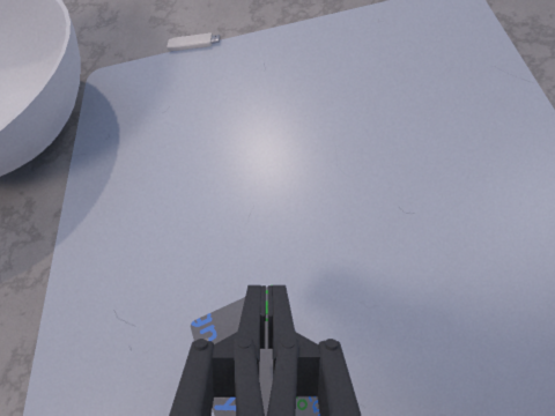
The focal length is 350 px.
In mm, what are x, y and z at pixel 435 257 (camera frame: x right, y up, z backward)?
(87, -27, -194)

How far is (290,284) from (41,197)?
0.661ft

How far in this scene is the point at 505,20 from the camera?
0.860ft

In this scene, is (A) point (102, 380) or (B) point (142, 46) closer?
(A) point (102, 380)

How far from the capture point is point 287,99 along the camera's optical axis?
10.35 inches

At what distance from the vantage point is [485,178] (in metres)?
0.209

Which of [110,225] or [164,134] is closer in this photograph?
[110,225]

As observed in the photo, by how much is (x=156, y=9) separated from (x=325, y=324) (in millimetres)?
332

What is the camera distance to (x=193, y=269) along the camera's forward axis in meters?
0.215

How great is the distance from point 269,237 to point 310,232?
0.082ft

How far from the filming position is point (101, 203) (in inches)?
9.83

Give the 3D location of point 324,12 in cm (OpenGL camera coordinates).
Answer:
(4.0, 16.7, -30.1)

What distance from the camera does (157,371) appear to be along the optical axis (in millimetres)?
192

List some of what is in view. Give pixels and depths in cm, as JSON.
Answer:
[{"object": "plug", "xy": [192, 42], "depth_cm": 30.3}]

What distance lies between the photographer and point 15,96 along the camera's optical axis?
0.314 meters

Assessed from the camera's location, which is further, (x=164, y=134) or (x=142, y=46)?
(x=142, y=46)

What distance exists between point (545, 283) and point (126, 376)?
8.90 inches

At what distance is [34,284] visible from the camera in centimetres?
23.1
